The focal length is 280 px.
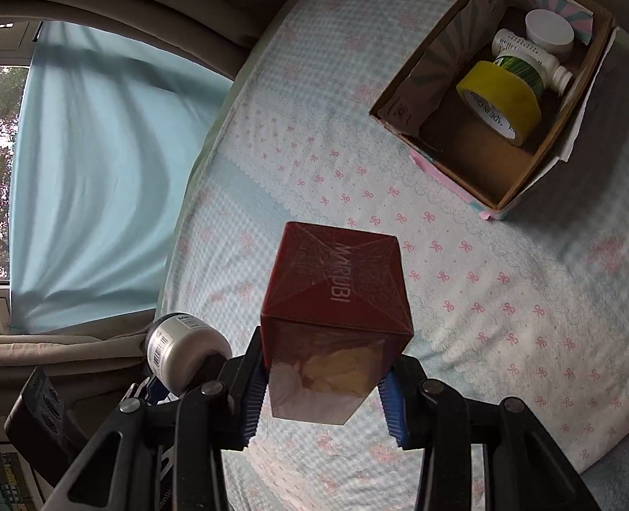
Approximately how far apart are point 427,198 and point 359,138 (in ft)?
0.459

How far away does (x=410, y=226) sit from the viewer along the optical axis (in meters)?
0.349

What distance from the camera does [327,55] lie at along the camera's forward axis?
16.62 inches

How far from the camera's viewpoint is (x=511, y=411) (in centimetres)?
5.8

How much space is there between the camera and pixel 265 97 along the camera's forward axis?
525 millimetres

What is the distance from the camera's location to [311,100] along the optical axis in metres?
0.447

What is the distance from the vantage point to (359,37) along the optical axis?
0.379 metres

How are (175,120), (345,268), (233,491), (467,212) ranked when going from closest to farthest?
(345,268), (467,212), (233,491), (175,120)

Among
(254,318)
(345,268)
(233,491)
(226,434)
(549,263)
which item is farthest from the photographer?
(233,491)

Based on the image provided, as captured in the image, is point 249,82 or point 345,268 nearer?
point 345,268

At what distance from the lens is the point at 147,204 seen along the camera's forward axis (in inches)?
36.01

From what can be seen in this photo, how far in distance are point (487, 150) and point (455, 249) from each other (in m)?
0.129

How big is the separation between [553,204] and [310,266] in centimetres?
31.1

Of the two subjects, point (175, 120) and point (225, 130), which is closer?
point (225, 130)

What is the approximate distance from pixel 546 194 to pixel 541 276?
0.309 feet

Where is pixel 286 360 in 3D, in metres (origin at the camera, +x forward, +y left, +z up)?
(0.090, 0.009, -0.035)

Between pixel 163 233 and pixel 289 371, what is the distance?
1116 mm

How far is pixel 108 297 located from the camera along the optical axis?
3.327ft

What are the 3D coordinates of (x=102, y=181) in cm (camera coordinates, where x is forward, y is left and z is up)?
(74.3, 72.4, 25.5)

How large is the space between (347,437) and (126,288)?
3.670 ft

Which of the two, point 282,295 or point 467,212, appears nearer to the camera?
point 282,295

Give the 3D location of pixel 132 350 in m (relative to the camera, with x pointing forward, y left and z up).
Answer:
(0.974, 0.775, -0.397)

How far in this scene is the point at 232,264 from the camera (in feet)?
1.882
